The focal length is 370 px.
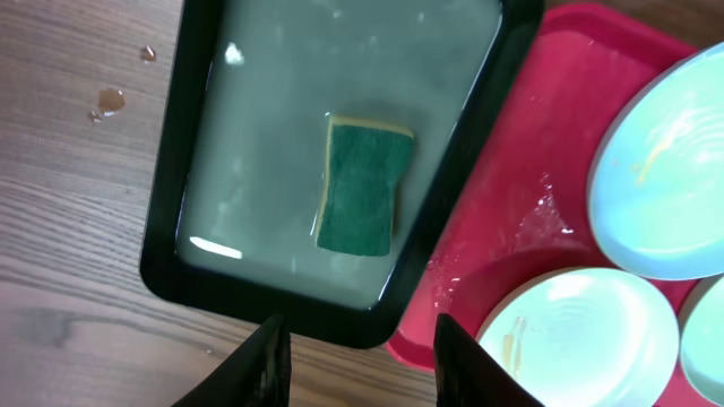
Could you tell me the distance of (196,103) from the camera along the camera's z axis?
23.9 centimetres

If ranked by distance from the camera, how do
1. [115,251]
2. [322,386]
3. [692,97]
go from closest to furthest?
[692,97]
[115,251]
[322,386]

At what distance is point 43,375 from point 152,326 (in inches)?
4.62

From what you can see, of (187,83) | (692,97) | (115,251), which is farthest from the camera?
(115,251)

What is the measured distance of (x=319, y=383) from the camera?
34.2cm

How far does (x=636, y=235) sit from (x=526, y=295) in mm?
100

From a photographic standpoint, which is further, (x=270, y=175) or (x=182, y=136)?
(x=270, y=175)

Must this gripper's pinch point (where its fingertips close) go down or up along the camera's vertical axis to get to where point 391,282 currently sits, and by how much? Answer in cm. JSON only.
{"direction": "down", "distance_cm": 2.9}

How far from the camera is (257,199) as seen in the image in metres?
0.27

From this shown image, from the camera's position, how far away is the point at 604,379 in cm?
33.9

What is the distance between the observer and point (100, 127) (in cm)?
25.3

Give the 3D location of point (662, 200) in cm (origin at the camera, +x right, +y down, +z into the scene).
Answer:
(23.3, -0.3, 28.2)

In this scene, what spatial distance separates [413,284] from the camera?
265 mm

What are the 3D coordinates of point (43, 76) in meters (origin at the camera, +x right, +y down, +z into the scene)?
(-0.211, -0.085, 0.240)

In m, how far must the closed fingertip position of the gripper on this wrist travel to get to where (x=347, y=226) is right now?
0.16

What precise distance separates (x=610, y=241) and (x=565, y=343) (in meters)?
0.10

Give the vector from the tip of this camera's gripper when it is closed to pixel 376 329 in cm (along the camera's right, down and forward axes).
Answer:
(1.2, 6.4, 19.3)

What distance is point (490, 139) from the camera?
0.27 m

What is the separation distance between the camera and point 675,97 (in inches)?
9.70

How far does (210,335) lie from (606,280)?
334 mm

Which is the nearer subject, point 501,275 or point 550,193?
point 550,193

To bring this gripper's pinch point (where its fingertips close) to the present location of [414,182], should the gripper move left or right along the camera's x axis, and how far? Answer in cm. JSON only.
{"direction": "right", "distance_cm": 3.9}

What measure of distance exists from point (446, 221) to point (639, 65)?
0.566 ft

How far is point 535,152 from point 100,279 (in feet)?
1.16

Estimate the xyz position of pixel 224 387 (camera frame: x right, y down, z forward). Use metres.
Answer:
(-0.023, 0.030, 0.060)

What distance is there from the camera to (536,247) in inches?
11.68

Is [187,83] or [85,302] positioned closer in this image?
[187,83]
